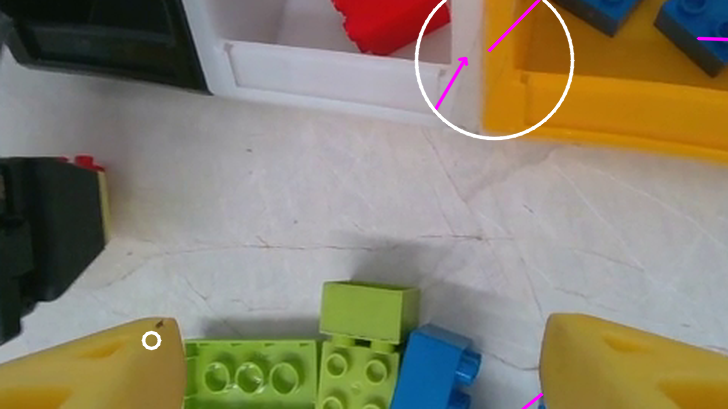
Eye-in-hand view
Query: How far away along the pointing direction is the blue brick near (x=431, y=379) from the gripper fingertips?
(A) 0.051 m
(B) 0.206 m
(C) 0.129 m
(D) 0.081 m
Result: (D)
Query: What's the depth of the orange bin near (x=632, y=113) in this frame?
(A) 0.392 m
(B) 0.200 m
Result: (B)
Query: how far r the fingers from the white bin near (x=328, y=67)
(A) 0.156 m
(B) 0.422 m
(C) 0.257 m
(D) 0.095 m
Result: (A)
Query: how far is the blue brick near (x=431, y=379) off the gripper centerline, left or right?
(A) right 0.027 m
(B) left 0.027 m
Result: (A)
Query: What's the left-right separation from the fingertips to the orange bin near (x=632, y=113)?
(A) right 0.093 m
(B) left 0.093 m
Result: (A)
